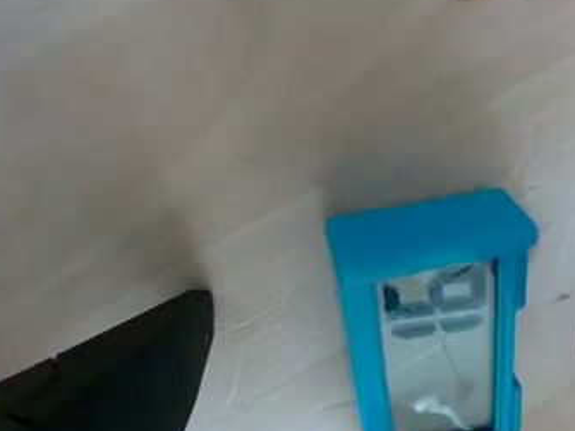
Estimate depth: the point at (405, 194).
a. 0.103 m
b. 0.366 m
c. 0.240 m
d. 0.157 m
a.
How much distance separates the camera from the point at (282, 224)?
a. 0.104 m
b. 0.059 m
a.
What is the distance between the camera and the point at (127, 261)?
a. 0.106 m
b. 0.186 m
a.
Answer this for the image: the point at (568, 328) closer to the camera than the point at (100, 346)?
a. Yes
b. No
b.
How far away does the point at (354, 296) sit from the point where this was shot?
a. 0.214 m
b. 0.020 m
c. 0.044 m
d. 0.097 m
d.
